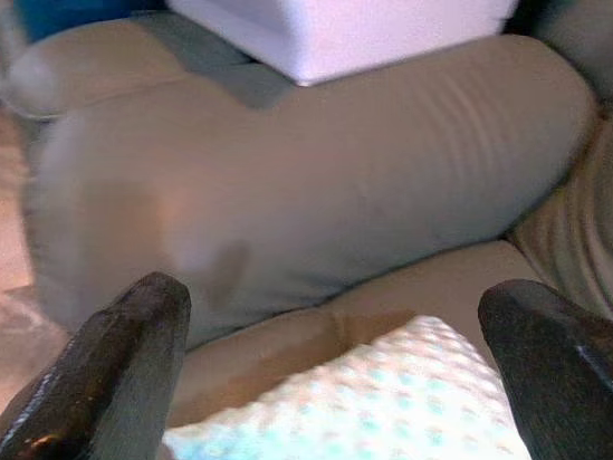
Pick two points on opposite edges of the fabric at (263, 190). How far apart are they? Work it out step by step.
Real span ≈ 56.9 cm
Edge pixels: (31, 256), (592, 99)
Span in the image = sqrt((592 - 31)^2 + (256 - 99)^2) = 583 px
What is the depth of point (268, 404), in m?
0.304
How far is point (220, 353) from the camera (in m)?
0.389
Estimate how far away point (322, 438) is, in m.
0.274
